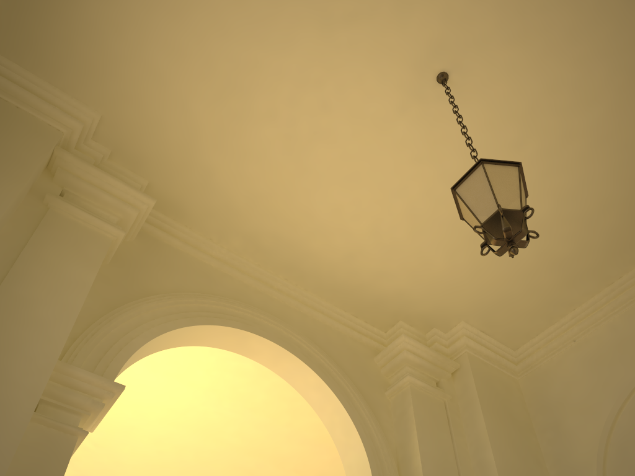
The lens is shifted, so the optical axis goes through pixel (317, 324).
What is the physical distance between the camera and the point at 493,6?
441 cm

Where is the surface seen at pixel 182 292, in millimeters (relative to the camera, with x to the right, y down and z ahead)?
(-1346, -317, 5420)

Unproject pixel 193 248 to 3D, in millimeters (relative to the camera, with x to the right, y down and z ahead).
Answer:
(-1352, -835, 5936)

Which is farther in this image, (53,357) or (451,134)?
(451,134)

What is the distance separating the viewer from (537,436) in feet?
22.0

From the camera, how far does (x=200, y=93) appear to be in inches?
194

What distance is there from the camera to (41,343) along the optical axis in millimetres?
3849

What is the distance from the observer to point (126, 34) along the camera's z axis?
457cm

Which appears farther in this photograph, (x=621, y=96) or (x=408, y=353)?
(x=408, y=353)

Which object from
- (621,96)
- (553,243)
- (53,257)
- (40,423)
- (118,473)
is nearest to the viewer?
(40,423)

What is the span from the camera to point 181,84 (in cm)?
486

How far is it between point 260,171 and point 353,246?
134 centimetres

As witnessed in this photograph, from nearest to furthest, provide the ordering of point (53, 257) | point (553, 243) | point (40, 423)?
1. point (40, 423)
2. point (53, 257)
3. point (553, 243)

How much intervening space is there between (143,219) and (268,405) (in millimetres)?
3945

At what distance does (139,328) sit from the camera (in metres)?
4.82

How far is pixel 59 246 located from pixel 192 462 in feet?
19.5

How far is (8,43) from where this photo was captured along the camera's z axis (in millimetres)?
4627

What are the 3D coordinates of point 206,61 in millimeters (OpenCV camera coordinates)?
(-968, -2292, 4721)

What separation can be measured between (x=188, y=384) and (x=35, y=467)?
14.6 ft

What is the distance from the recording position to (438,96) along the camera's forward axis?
493 centimetres

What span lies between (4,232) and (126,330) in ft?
3.97

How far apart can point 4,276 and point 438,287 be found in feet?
14.9

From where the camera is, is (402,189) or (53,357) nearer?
(53,357)
